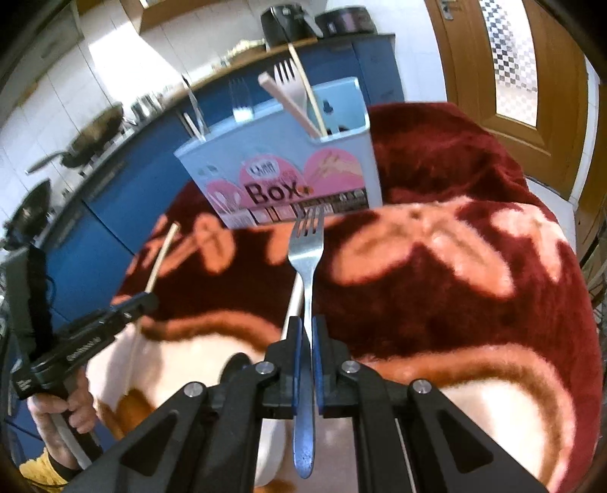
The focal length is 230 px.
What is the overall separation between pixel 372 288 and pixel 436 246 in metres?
0.059

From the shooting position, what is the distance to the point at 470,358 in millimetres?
100

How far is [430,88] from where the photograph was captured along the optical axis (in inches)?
36.13

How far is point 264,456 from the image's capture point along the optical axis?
0.334 ft

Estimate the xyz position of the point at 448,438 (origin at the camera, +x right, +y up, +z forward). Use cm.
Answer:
(4.4, -5.4, 4.5)

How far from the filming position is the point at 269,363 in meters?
0.081

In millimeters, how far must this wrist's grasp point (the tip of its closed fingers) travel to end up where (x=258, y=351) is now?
49

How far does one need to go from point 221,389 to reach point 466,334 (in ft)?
0.432

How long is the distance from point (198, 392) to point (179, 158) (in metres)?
0.226

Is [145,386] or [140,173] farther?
[140,173]

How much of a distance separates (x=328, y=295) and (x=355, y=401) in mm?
98

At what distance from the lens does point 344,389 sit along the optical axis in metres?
0.073

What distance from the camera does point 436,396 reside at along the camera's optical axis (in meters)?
0.059

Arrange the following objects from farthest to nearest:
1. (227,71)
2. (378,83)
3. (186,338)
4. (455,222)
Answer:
1. (378,83)
2. (227,71)
3. (186,338)
4. (455,222)

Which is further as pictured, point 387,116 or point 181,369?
point 387,116

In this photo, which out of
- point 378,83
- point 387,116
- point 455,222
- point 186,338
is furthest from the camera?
point 378,83

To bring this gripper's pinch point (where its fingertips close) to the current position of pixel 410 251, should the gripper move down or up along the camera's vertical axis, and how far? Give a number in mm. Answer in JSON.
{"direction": "up", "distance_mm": 45}

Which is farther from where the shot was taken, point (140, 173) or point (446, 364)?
point (140, 173)

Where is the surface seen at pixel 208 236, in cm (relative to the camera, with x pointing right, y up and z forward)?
(-11.9, 3.4, 27.0)

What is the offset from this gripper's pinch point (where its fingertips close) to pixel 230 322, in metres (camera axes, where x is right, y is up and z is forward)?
(-0.061, -0.011, 0.049)

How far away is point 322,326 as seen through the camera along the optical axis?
109mm

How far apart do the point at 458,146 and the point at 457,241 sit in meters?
0.150

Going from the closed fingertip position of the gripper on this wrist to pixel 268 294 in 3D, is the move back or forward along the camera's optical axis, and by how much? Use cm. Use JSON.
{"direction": "forward", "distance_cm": 5.2}

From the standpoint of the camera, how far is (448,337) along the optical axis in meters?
0.113

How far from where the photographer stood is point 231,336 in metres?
0.169

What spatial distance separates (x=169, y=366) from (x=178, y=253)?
0.506 ft

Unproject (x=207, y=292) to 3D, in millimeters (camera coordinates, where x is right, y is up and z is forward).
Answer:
(-93, -28, 208)
